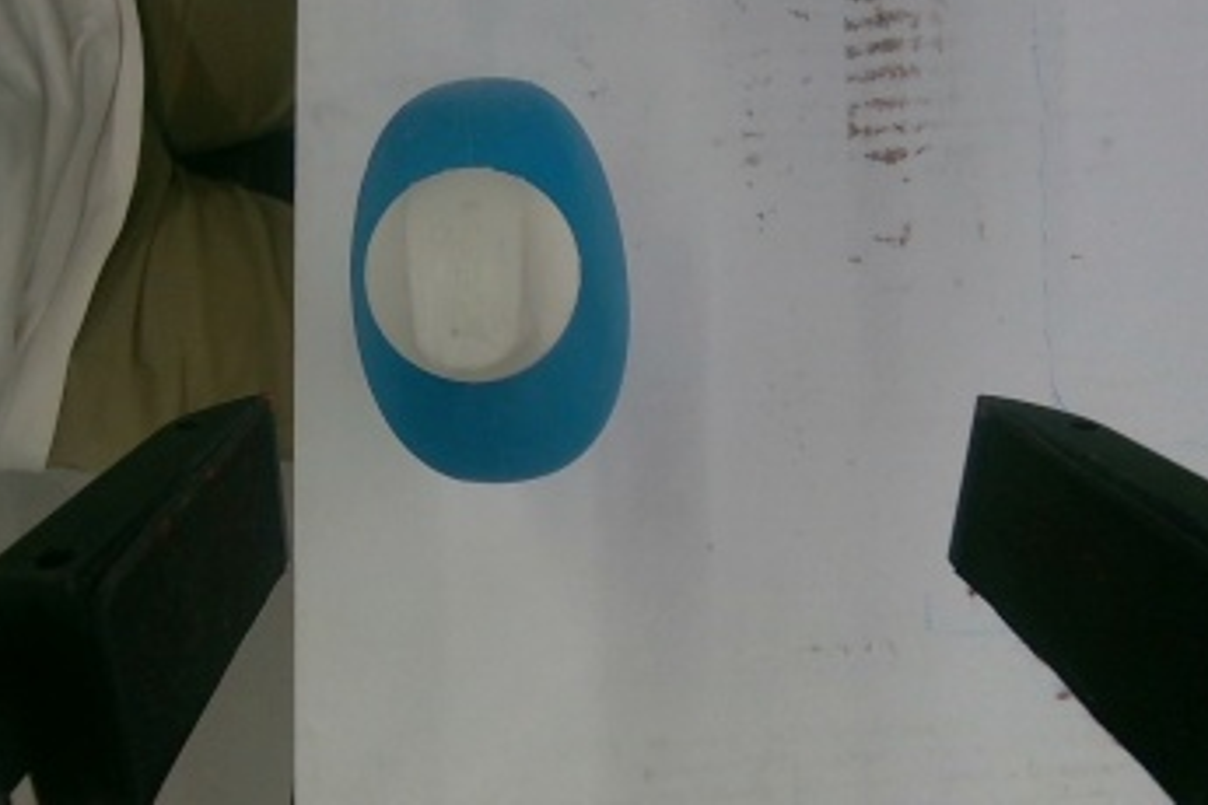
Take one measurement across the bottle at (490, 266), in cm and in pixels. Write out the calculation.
True span ≈ 8.1 cm
Edges: (490, 78), (490, 481)
Span in the image = 481 - 78 = 403 px
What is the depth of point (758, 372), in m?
0.31
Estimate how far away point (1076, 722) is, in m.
0.30
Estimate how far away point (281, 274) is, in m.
0.43
